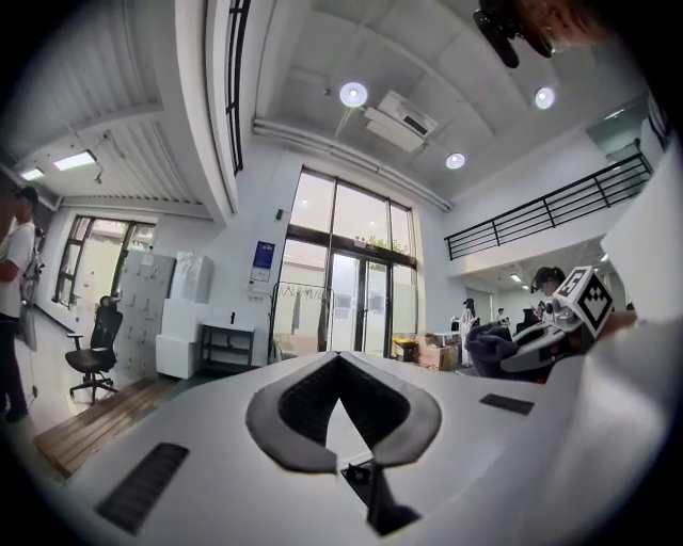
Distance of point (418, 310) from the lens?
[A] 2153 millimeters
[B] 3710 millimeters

[B] 3710 millimeters

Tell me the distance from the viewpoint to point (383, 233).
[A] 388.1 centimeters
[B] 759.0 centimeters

[A] 388.1 centimeters

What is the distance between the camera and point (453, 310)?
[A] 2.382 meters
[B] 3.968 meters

[B] 3.968 meters

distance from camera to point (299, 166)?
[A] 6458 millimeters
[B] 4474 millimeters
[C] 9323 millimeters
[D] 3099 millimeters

[D] 3099 millimeters

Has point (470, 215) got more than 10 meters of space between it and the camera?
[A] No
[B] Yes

[A] No

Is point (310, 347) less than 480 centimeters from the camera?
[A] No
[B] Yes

[B] Yes

